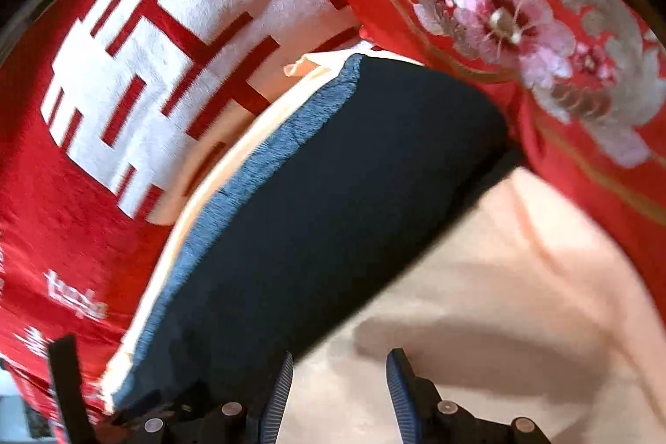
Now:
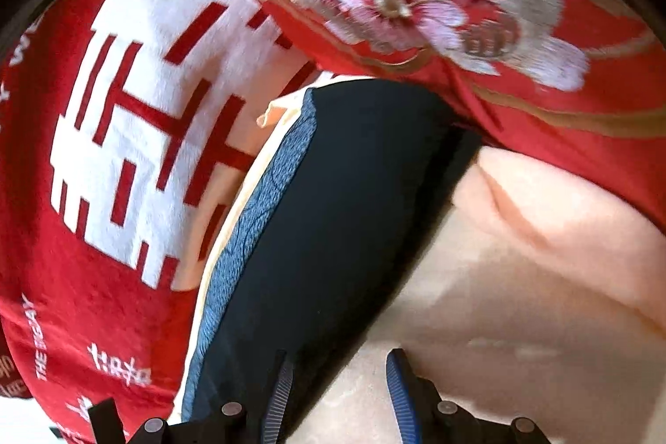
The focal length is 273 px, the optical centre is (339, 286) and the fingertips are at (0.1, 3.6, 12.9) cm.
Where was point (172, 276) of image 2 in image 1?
[151, 207]
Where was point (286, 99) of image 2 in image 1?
[321, 57]
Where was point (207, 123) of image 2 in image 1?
[234, 57]
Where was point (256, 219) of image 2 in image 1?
[266, 166]
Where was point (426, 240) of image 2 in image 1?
[445, 231]
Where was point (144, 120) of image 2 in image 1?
[169, 39]
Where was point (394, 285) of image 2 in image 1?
[403, 266]
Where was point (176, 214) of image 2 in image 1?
[174, 143]
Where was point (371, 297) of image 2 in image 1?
[375, 273]
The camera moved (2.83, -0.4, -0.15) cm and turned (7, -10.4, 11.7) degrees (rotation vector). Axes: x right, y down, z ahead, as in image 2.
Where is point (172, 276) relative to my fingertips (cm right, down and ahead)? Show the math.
In image 1: (151, 207)
Lens distortion: too large to triangulate
Estimated depth ≈ 27.3 cm
Right of the camera ≈ -19.4 cm
Down from the camera ≈ -1.2 cm
Offset = (right, down, depth) − fingertips = (-19.4, -1.2, 27.3) − (0.1, 3.6, 12.9) = (-19.5, -4.8, 14.4) cm
If I closed now, would that point be between the fingertips? no
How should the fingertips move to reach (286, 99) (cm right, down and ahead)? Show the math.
In image 1: (321, 57)
Lens distortion: too large to triangulate
Estimated depth ≈ 20.0 cm
Right of the camera ≈ -4.8 cm
Down from the camera ≈ -16.8 cm
Offset = (right, down, depth) − fingertips = (-4.8, -16.8, 20.0) − (0.1, 3.6, 12.9) = (-4.9, -20.4, 7.1) cm
If I closed now, would that point be between the fingertips? no
